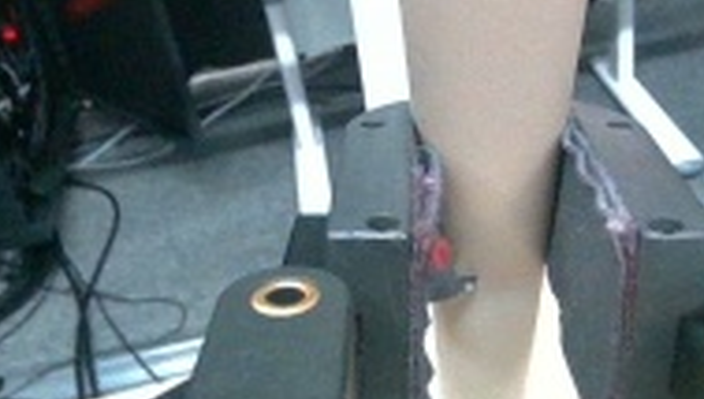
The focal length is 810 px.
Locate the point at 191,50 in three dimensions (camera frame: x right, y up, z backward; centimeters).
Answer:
(-39.7, 37.5, -204.3)

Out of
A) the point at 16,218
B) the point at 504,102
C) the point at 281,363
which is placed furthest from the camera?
the point at 16,218

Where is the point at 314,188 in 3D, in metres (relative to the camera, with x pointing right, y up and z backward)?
(-0.071, 0.024, -1.641)

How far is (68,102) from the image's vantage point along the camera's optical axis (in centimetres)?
197.9

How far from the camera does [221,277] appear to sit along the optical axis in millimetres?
1540

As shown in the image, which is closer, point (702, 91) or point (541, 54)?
point (541, 54)

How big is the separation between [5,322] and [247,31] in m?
0.891

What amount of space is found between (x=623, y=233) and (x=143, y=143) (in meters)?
1.995

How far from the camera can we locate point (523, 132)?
0.293ft

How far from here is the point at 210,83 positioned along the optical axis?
2083 mm

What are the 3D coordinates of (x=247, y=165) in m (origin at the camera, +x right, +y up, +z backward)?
(-0.229, 0.078, -1.839)

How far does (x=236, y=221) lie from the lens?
167.5 cm

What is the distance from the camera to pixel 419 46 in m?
0.087

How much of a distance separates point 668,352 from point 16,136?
174.0cm

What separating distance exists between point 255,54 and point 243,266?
0.718m

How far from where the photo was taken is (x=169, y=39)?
1553 mm

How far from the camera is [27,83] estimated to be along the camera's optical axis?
179.0 centimetres

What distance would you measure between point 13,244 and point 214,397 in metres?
1.624

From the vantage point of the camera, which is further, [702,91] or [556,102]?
[702,91]

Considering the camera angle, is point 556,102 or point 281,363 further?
point 556,102

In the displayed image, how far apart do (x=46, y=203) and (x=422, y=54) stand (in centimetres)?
167.6

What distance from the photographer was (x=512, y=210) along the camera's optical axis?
0.095 metres

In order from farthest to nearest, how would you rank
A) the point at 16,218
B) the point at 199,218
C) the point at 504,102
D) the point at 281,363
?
the point at 199,218, the point at 16,218, the point at 504,102, the point at 281,363
